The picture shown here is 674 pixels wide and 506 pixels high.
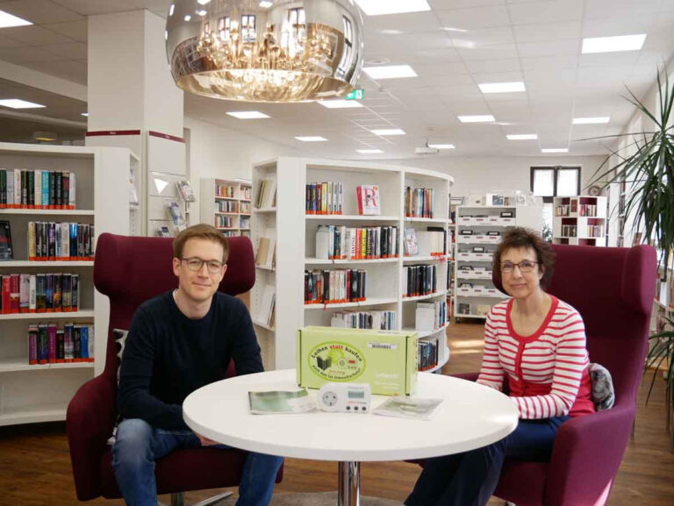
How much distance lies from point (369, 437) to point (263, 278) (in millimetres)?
3236

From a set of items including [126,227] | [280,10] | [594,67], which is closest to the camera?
[280,10]

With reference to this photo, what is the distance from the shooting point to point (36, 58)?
7.44m

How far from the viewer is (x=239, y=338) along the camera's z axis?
7.37ft

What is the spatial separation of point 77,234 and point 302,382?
2305 millimetres

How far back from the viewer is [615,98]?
8.85 metres

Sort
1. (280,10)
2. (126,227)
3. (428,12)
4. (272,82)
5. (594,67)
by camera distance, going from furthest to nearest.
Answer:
(594,67) → (428,12) → (126,227) → (272,82) → (280,10)

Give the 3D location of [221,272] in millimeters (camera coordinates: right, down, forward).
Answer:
(-401, 67, 2178)

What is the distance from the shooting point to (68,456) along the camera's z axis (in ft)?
11.2

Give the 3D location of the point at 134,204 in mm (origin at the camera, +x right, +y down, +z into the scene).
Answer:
(-1351, -322, 4188)

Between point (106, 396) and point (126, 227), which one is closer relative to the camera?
point (106, 396)

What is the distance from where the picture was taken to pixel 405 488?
3.05 metres

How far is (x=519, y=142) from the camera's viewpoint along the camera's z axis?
13.1 metres

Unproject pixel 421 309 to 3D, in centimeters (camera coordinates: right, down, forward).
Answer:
(70, 46, 518)

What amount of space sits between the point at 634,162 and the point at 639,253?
3.63ft

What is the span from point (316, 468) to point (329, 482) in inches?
7.9

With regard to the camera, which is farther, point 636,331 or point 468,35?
point 468,35

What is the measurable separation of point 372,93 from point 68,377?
6.17 m

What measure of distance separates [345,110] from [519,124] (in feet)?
10.5

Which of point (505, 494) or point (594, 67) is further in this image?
point (594, 67)

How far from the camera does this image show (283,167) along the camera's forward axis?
14.1ft

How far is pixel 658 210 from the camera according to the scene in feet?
10.4

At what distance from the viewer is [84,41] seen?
6.70m
